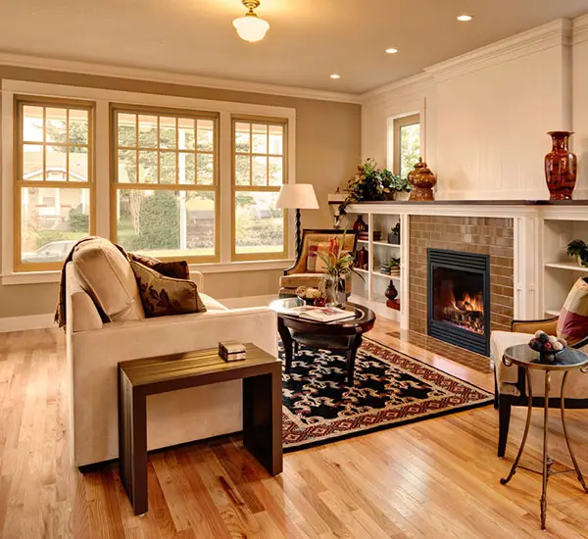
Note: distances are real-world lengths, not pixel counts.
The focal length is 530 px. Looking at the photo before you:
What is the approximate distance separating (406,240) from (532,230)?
162cm

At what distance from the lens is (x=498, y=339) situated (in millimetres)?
3080

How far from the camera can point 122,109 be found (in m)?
5.80

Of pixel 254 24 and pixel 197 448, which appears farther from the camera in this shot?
pixel 254 24

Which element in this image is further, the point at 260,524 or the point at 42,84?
the point at 42,84

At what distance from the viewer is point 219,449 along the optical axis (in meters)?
2.81

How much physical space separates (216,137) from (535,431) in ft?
15.6

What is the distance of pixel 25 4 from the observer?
3.92m

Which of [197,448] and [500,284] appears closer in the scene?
[197,448]

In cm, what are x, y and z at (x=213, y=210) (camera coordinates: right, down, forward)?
(-98, -72, 641)

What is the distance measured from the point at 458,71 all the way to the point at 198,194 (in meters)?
3.15

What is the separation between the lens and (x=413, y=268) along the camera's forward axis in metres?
5.54

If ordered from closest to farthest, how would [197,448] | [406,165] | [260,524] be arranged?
1. [260,524]
2. [197,448]
3. [406,165]

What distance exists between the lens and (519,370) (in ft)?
8.63

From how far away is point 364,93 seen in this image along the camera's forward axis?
6.93 metres

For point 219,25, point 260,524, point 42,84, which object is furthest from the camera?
point 42,84

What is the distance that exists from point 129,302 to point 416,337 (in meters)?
3.32

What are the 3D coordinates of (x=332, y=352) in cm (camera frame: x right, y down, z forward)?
(33, 71, 456)

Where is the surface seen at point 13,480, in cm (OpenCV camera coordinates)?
(-131, 98, 247)

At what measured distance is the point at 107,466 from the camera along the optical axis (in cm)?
263

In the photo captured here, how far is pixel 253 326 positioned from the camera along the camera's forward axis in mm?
2873

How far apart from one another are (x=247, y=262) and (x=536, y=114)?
141 inches

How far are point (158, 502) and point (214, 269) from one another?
13.8 feet
